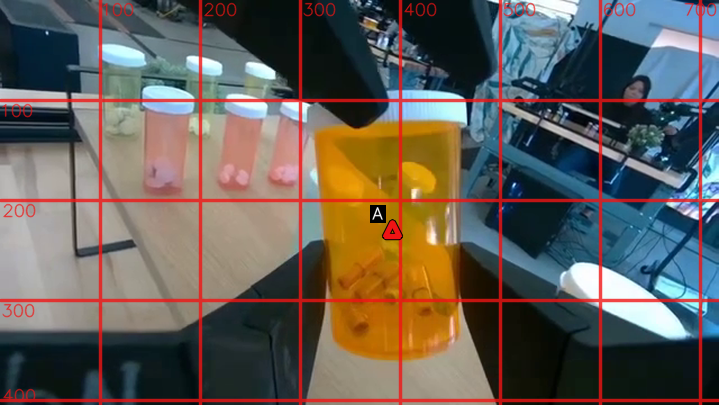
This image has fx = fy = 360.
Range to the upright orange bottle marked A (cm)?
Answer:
About 9.4 cm
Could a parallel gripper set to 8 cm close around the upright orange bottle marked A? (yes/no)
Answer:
Yes
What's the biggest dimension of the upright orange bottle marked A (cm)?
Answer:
About 6.2 cm
